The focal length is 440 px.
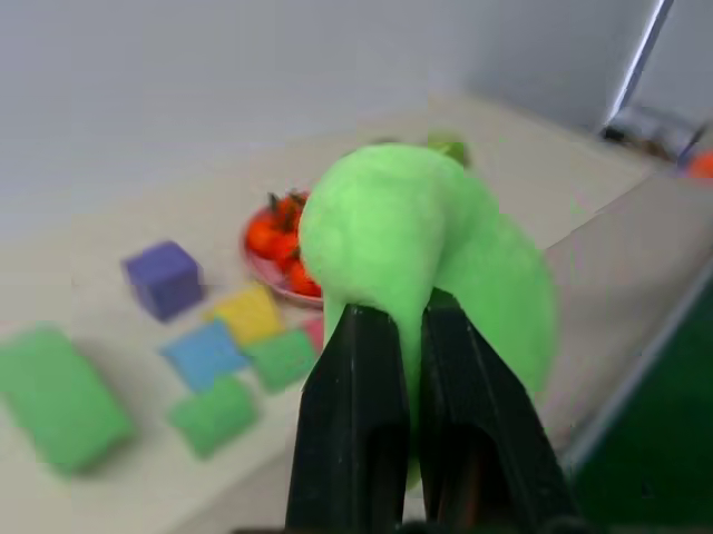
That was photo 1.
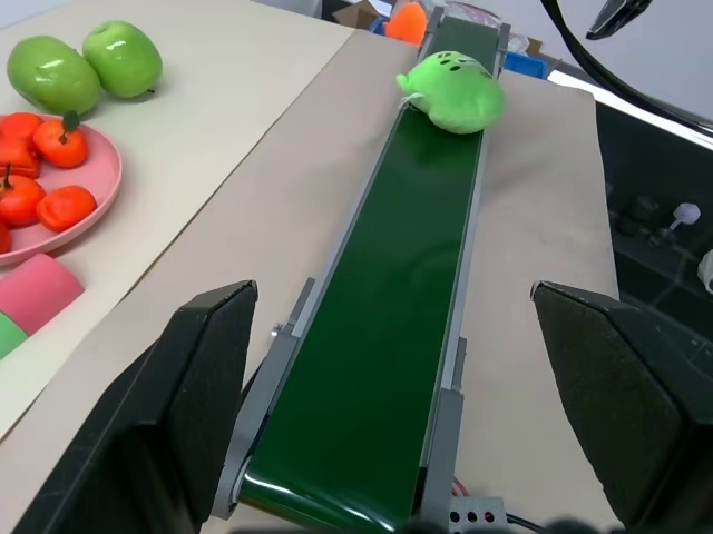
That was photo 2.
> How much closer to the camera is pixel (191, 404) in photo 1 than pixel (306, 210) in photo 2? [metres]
0.102 m
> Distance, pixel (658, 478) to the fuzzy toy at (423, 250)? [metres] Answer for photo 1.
0.239 m
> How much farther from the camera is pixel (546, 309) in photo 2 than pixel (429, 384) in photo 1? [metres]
0.030 m
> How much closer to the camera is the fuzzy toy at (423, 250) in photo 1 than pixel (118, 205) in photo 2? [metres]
0.297 m
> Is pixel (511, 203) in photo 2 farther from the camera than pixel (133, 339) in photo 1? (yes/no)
Yes
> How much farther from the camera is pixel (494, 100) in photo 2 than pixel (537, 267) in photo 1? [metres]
0.258 m
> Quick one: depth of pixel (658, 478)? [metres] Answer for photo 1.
0.233 m
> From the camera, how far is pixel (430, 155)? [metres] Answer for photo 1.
0.111 m
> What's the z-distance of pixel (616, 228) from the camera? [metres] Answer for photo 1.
0.523 m
